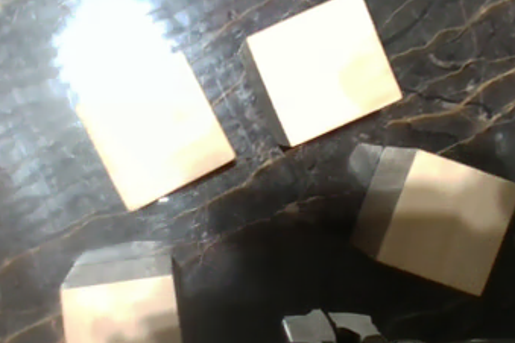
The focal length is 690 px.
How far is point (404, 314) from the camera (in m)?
0.341
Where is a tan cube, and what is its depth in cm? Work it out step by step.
Position in the image: (438, 207)
Edge pixels: (368, 193), (501, 242)
Apparent size = √((501 − 368)² + (242 − 193)²) = 142 px
Actual size ≈ 6.1 cm
Distance from the camera = focal length × actual size ÷ apparent size = 690 × 6.1 ÷ 142 = 29.6 cm
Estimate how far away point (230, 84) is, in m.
0.328
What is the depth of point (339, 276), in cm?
33.8
